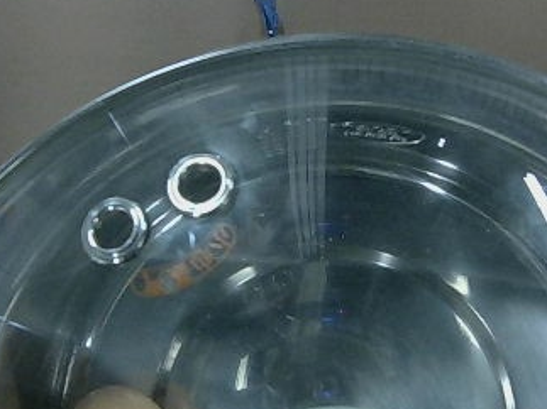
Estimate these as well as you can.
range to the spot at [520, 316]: 267 mm
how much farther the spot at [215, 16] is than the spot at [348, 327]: 54 mm
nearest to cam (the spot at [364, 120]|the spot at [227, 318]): The spot at [364, 120]
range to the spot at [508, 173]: 226 mm
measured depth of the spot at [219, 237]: 259 mm
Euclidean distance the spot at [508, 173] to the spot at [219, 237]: 94 mm
